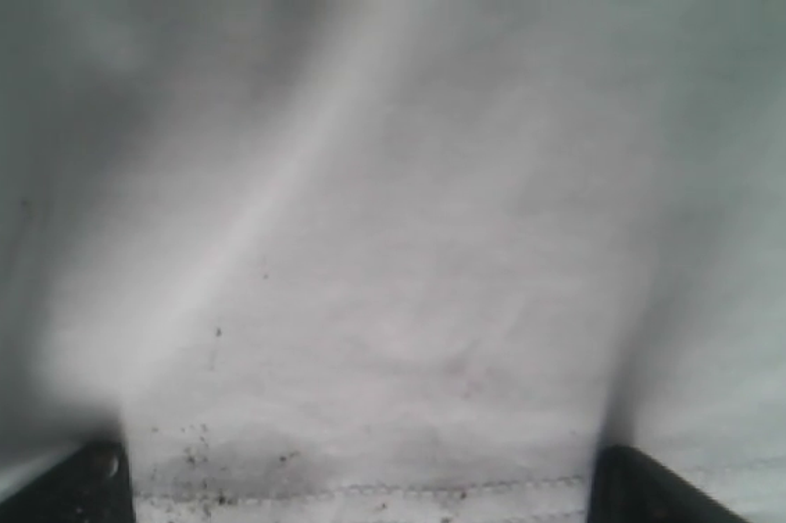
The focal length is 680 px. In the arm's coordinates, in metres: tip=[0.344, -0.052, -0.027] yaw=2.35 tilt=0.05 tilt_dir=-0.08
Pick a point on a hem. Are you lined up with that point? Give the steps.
Hem: pixel (377, 507)
Going straight down, the gripper lands at: (356, 487)
Offset right in the picture ≈ 0.004 m
Offset up in the picture ≈ 0.001 m
Picture right, in the arm's axes = (cos(yaw), sin(yaw)) = (cos(2.35), sin(2.35)) = (-0.703, 0.711)
Picture up, in the arm's axes = (-sin(yaw), cos(yaw)) = (-0.711, -0.703)
Move = offset right * picture right + offset up * picture up = 0.004 * (-0.703, 0.711) + 0.001 * (-0.711, -0.703) = (-0.004, 0.002) m
Target = tip + move = (0.344, -0.052) + (-0.004, 0.002) = (0.340, -0.050) m
Distance to move = sqrt((-0.004)^2 + 0.002^2) = 0.004 m
Lined up (within 0.02 m)? 0.004 < 0.02, so yes
